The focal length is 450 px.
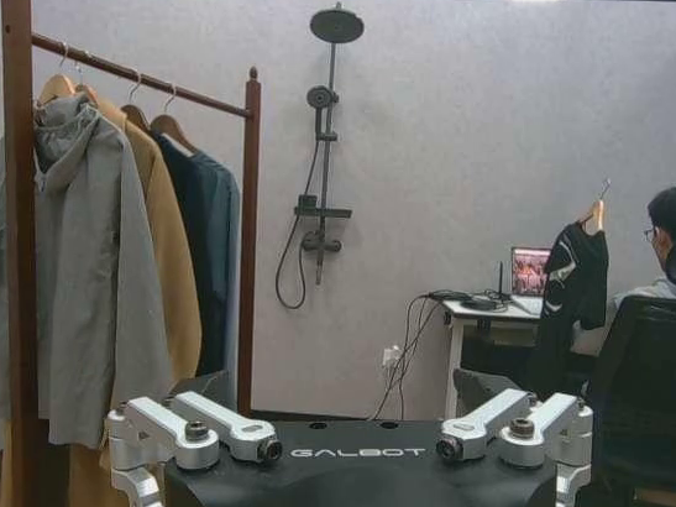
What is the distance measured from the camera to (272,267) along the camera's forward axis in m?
2.158

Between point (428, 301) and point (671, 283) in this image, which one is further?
point (428, 301)

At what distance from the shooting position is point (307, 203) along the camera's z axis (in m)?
2.047

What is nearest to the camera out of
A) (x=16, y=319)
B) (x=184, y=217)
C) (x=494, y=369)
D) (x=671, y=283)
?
(x=16, y=319)

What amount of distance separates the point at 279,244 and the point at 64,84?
4.549 feet

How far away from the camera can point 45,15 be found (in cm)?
198.8

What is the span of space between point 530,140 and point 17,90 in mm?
2052

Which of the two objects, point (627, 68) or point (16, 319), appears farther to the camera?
point (627, 68)

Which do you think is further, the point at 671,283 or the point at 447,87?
the point at 447,87

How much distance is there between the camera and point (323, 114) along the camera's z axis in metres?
2.083

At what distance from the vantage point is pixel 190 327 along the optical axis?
87.8 centimetres

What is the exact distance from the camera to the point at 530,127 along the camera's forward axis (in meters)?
2.148

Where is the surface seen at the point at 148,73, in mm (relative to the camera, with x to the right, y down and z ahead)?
(-877, -837, 2020)

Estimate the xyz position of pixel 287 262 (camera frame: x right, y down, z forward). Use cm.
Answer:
(-24.5, 4.5, 215.9)

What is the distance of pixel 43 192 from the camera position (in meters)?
0.787

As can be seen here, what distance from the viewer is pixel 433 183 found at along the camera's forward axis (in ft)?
7.060

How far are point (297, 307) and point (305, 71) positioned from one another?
1.116 meters

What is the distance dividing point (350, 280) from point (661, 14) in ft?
6.076

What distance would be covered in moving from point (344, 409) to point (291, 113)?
146.5 cm

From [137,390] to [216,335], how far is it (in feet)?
0.937

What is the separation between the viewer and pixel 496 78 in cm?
212.0

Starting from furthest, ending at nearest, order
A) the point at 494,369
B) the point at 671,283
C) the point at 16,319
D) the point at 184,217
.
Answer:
the point at 494,369, the point at 671,283, the point at 184,217, the point at 16,319

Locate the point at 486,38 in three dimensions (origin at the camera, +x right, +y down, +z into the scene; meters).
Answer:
(0.679, -0.985, 2.102)
